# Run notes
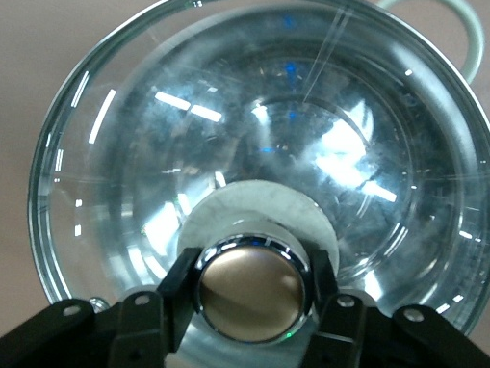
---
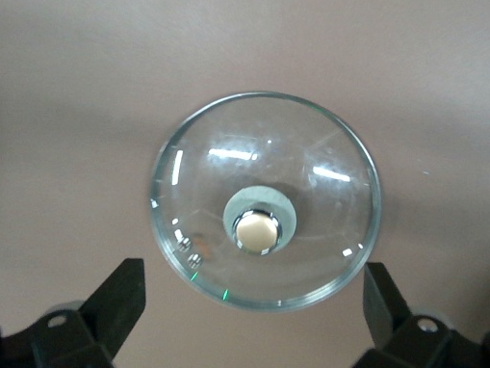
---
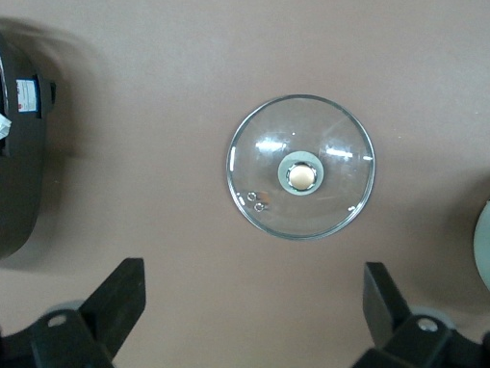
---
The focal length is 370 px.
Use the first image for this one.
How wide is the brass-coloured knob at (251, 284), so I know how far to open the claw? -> Roughly 3.8 centimeters
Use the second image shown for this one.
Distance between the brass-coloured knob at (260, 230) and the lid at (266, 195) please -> Roughly 3.4 centimeters
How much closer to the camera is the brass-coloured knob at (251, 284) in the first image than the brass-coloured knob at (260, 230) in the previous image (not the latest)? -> 20.5 centimeters
